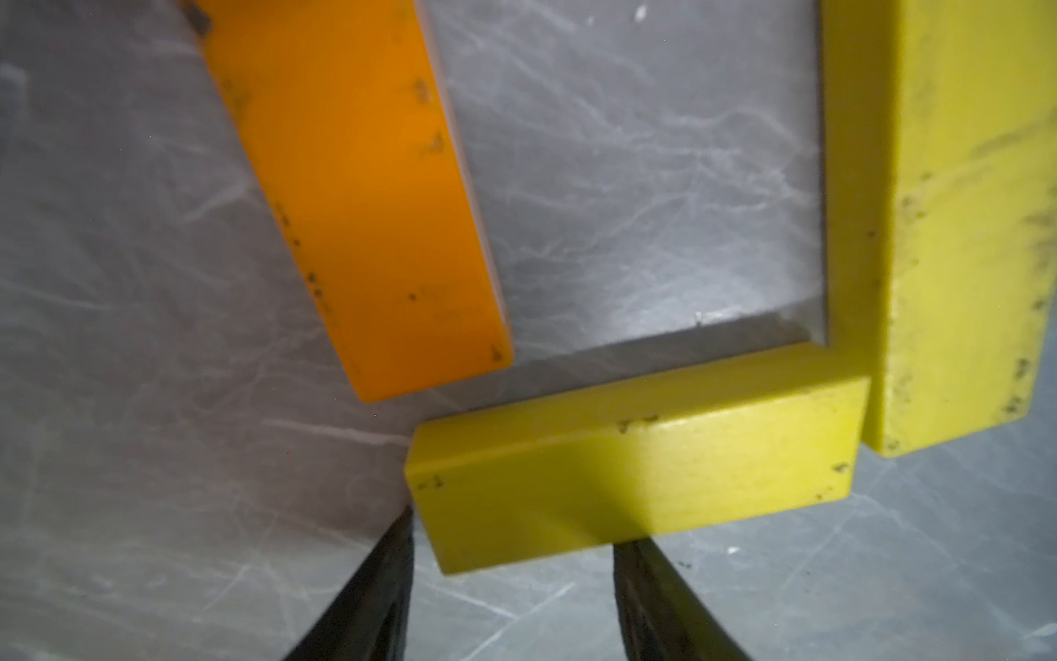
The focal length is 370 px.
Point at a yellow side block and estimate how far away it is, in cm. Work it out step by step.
Position in the image: (721, 442)
Edge pixels: (415, 503), (862, 413)
Span in pixels = √((862 - 415)² + (503 - 413)²) = 456 px
Physical span ≈ 8.9 cm
Depth = focal length · physical span / span in pixels = 370 · 8.9 / 456 = 7.2 cm
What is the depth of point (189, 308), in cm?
7.2
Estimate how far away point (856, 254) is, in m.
0.07
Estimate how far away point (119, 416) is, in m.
0.08
